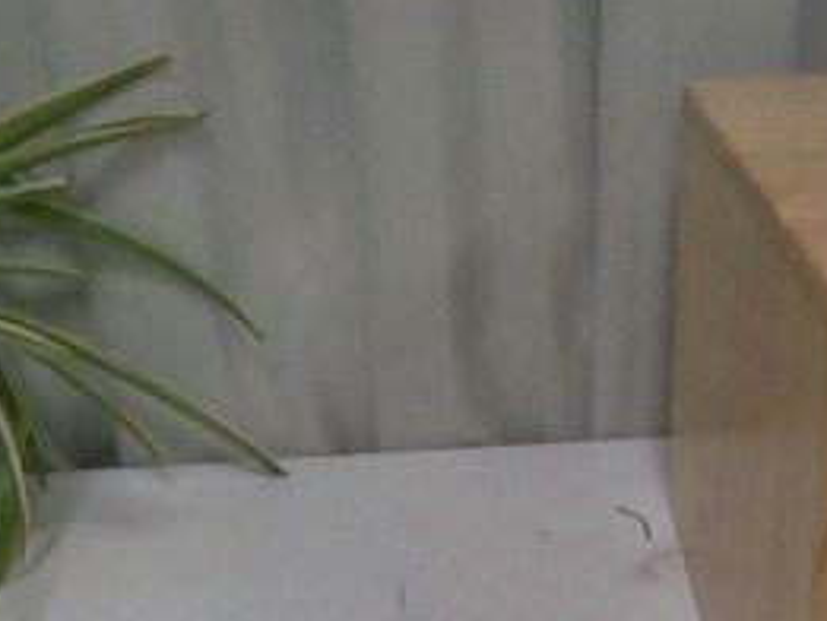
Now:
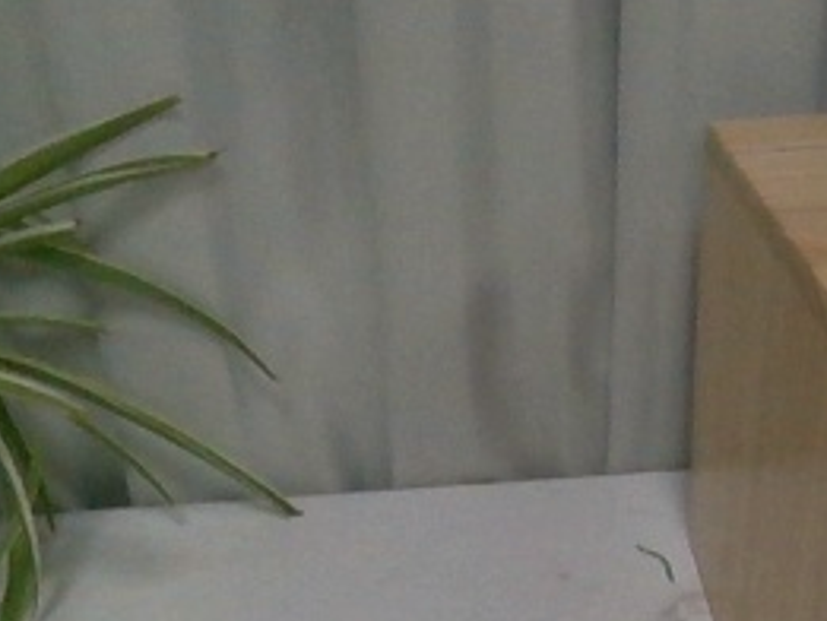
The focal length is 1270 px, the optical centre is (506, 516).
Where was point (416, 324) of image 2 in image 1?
[401, 287]
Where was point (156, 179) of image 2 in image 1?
[147, 139]
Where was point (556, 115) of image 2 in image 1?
[538, 80]
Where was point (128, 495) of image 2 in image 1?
[118, 455]
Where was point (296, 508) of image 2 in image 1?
[282, 469]
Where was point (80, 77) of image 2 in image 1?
[73, 37]
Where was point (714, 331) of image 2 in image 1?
[689, 288]
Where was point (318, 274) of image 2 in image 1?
[305, 236]
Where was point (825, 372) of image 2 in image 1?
[783, 303]
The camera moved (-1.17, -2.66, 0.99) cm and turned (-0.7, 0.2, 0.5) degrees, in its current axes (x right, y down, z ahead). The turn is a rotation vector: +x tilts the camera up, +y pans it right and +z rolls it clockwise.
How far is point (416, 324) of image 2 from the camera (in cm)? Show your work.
In image 1: (401, 287)
Lens distortion: small
With the camera's turn undone = (401, 287) rotated by (0.7, -0.2, -0.5) degrees = (394, 272)
Shift in y = 272 − 324 = -52 px
Pixels from centre = 272 − 516 = -244 px
Depth = (focal length × move down − pixels from centre × move ahead) / shift = (1270 × (-2.66) − (-244) × 0.99) / (-52) = (-3378.2 − (-241.56)) / (-52) = -3136.64 / (-52) = 60.3 cm
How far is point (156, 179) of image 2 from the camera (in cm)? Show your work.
In image 1: (147, 139)
Lens distortion: small
With the camera's turn undone = (147, 139) rotated by (0.7, -0.2, -0.5) degrees = (138, 125)
Shift in y = 125 − 179 = -54 px
Pixels from centre = 125 − 516 = -391 px
Depth = (focal length × move down − pixels from centre × move ahead) / shift = (1270 × (-2.66) − (-391) × 0.99) / (-54) = (-3378.2 − (-387.09)) / (-54) = -2991.11 / (-54) = 55.4 cm
